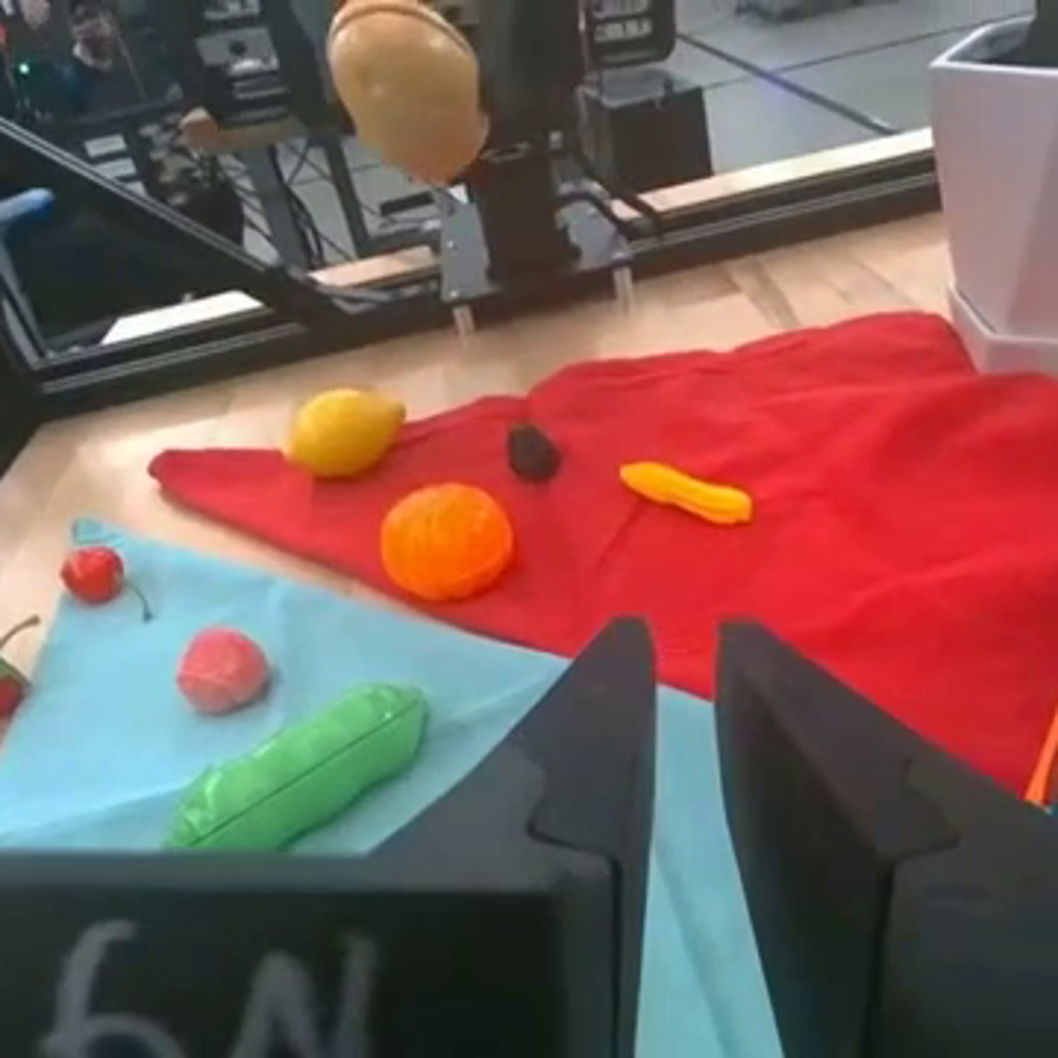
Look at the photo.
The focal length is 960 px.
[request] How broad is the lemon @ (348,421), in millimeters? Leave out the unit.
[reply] 47
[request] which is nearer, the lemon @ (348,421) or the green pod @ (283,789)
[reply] green pod
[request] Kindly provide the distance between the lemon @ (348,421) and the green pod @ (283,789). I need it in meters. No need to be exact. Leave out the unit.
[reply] 0.22
